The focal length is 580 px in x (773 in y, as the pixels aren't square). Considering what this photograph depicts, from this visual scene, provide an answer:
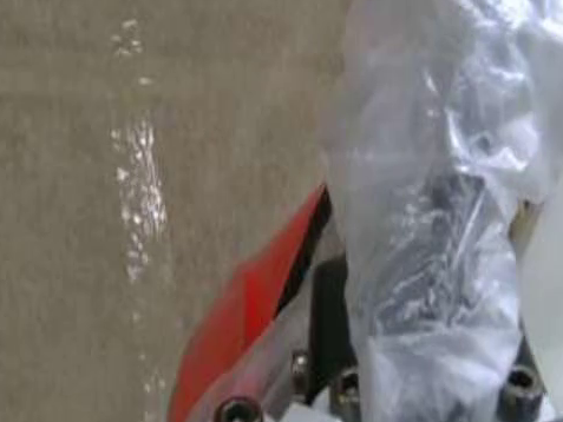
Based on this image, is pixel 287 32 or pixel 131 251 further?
pixel 287 32

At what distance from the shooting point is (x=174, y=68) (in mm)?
617

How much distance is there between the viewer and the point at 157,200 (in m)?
0.554

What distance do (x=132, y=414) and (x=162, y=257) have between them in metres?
0.110

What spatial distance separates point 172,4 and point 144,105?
0.111 metres

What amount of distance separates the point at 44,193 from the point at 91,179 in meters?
0.040

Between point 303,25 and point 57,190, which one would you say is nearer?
point 57,190

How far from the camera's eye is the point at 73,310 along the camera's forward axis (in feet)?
1.610

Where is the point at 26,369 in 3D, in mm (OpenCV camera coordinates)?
(-195, 92, 462)

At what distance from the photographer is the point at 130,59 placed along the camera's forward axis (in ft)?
1.977

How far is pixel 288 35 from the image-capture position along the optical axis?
70.0cm

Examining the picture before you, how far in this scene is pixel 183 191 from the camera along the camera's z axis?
567 millimetres

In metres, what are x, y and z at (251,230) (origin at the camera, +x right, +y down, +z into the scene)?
(-0.028, 0.015, 0.583)

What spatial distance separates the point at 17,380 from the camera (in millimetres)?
457

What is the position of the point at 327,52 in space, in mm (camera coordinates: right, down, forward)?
(59, -147, 720)

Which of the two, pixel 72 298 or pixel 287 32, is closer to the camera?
pixel 72 298

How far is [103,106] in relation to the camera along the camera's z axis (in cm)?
57.1

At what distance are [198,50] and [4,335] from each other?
0.962ft

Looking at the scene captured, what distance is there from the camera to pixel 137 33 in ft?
2.028

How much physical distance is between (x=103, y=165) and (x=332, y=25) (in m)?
0.332

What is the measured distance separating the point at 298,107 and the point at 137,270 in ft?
0.790
